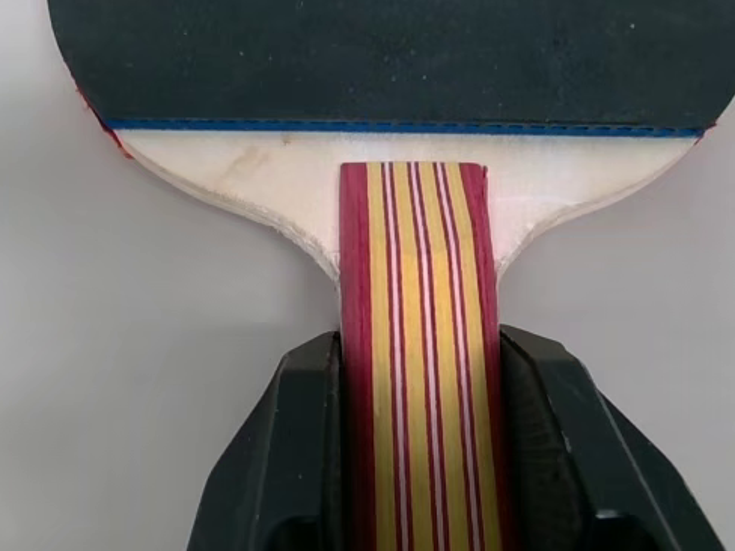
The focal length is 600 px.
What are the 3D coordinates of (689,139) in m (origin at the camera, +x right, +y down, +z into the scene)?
(0.063, -0.027, 0.118)

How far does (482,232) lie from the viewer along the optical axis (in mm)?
97

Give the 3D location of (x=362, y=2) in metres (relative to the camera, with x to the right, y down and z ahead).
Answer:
(-0.001, -0.053, 0.117)

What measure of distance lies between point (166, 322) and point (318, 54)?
5.8cm

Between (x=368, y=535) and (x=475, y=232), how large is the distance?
0.05m

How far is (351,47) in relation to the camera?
114mm

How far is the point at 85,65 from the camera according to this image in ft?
0.36

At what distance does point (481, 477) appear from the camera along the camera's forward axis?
0.08m

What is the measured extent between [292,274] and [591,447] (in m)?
0.07

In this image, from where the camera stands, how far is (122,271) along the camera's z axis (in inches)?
4.44

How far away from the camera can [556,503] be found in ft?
0.21

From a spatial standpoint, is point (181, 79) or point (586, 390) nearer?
point (586, 390)

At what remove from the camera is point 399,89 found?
0.369 feet

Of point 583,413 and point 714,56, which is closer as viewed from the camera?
point 583,413

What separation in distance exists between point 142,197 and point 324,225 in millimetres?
43

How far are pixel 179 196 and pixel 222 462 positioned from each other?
0.229 ft

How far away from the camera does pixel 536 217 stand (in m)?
0.11

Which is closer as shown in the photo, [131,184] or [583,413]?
[583,413]

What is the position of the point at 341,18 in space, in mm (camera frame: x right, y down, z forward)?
(-5, -49, 115)

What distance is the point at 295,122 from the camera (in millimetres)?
109

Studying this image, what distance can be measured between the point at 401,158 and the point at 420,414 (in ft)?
0.16
